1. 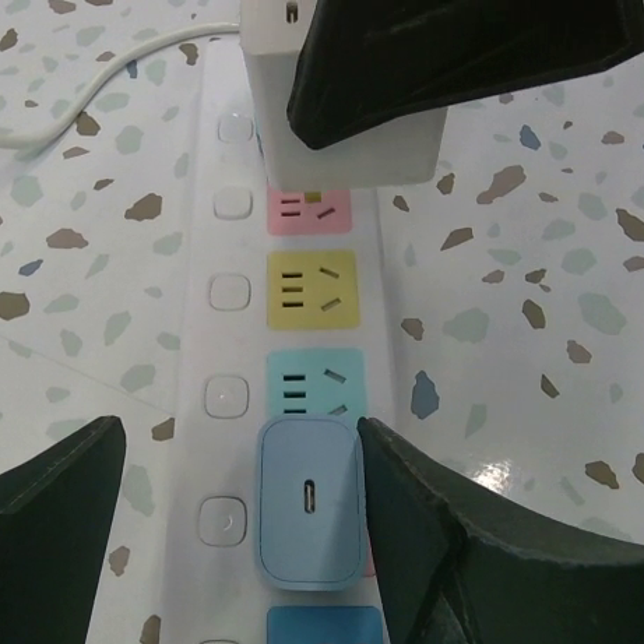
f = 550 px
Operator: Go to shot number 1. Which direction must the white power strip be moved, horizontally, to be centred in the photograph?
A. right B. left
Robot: A
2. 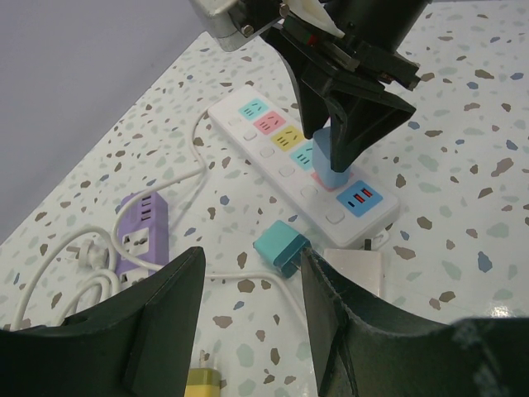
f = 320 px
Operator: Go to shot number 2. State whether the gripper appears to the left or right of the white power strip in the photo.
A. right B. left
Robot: B
